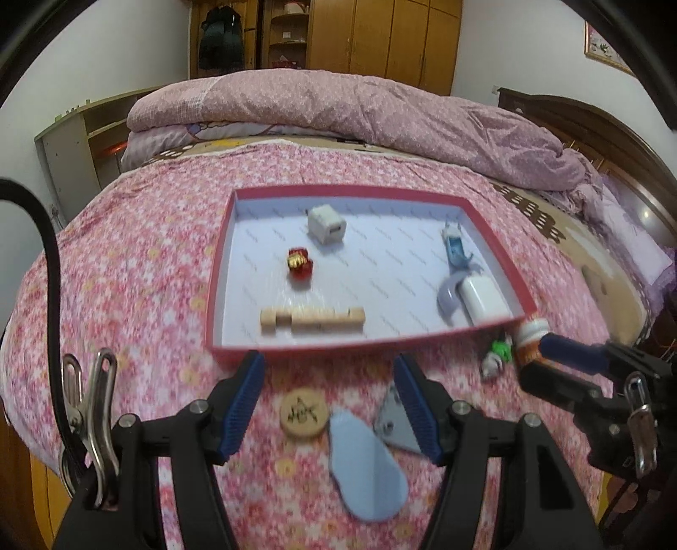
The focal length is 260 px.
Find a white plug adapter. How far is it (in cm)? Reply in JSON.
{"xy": [326, 223], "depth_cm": 22.5}
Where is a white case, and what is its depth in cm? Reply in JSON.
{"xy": [482, 299], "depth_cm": 20.1}
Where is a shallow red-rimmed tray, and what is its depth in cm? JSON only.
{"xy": [220, 262], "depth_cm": 19.6}
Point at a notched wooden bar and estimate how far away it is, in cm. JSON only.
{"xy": [312, 320], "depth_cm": 18.2}
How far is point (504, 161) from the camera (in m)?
0.555
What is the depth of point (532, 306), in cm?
19.5
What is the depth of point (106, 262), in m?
0.196
